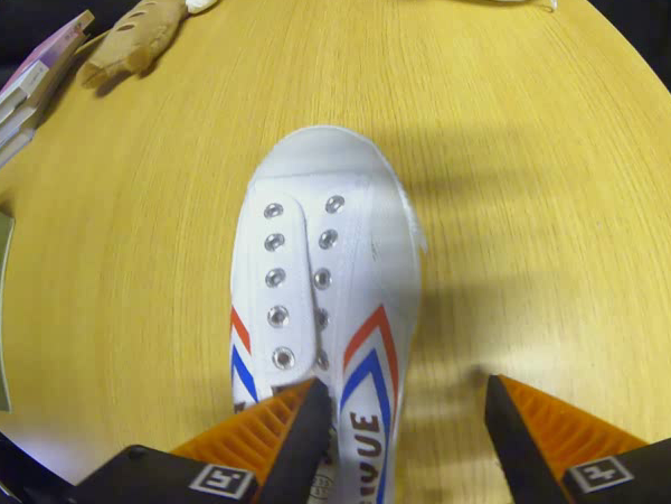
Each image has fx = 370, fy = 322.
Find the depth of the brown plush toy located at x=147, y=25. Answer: 310 millimeters
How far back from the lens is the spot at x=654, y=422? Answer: 110 millimeters
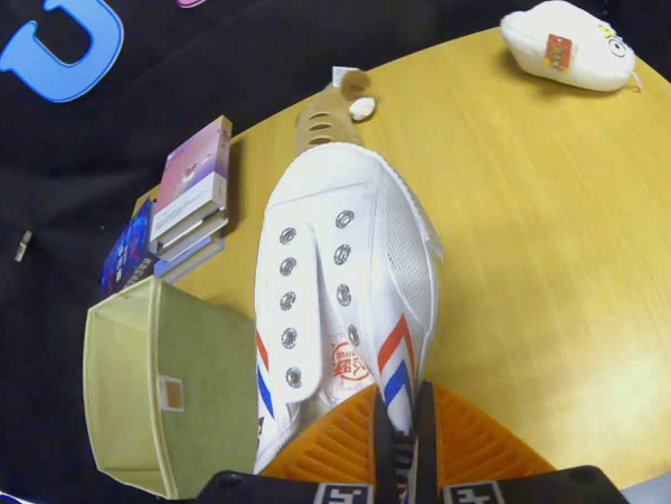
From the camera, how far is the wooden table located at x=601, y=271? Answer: 282 millimeters
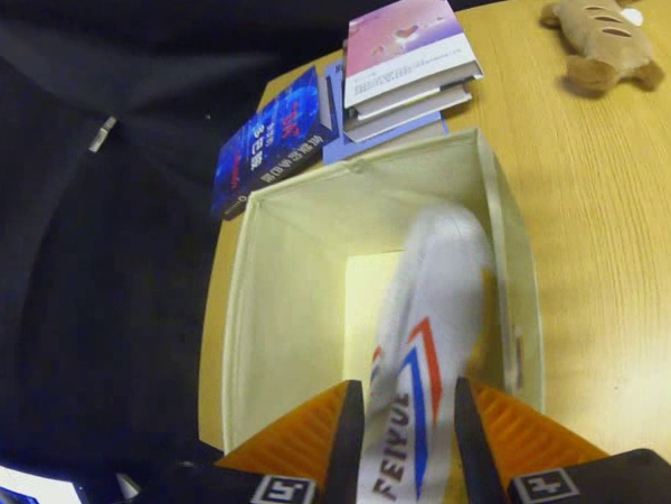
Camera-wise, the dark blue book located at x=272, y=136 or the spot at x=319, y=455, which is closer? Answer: the spot at x=319, y=455
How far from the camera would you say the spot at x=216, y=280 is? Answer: 588 millimeters
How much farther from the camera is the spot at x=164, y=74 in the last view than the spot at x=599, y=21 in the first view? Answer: 508 millimeters
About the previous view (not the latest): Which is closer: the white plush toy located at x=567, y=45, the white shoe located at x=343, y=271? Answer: the white shoe
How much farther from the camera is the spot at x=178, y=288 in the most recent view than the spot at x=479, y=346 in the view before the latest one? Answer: 514 millimeters
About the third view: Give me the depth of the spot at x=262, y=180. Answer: 528 millimeters
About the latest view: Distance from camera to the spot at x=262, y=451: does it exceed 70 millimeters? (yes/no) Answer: yes
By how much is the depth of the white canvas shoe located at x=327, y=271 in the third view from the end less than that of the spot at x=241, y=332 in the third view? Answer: 117 millimeters
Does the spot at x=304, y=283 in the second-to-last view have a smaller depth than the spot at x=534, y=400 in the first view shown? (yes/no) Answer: no
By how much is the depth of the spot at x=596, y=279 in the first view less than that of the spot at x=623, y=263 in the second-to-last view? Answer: 123 millimeters
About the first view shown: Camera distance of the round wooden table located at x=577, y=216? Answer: 162 millimeters
